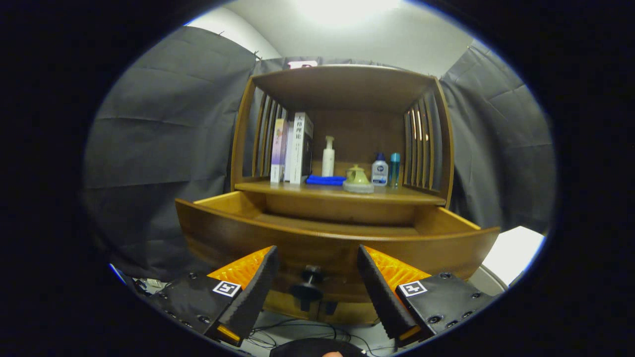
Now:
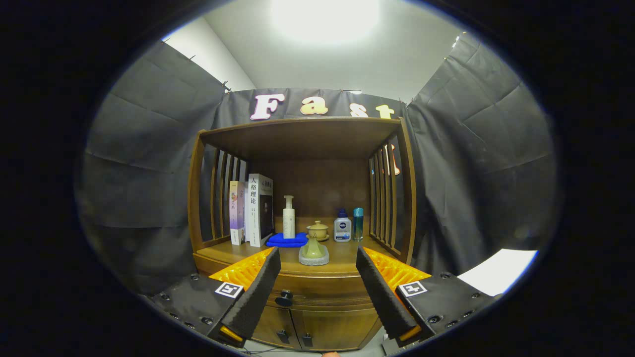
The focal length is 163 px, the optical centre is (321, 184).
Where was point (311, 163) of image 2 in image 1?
[350, 113]
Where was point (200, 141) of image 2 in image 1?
[251, 83]
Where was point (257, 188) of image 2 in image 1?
[303, 125]
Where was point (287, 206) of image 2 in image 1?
[328, 147]
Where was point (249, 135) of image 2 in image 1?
[296, 79]
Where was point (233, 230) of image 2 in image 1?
[274, 166]
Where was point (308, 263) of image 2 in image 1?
[354, 189]
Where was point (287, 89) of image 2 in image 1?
[319, 58]
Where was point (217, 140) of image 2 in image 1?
[267, 83]
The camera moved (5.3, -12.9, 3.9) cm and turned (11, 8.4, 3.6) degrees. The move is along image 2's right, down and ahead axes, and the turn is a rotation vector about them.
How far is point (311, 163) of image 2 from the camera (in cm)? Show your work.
In image 1: (350, 113)
Lens distortion: too large to triangulate
Depth by eye ≈ 68.0 cm
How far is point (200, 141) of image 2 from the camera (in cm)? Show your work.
In image 1: (251, 83)
Lens distortion: too large to triangulate
Depth by eye ≈ 34.5 cm
